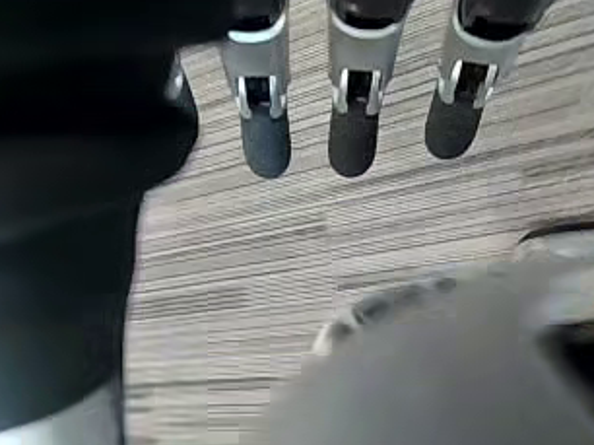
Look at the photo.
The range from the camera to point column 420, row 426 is 109 millimetres.
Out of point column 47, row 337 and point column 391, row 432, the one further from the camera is point column 391, row 432.
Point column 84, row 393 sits 71 millimetres from the camera.
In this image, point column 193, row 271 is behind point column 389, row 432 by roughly 751 millimetres.
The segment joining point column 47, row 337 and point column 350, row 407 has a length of 72 millimetres.
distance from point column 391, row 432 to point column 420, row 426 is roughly 6 millimetres
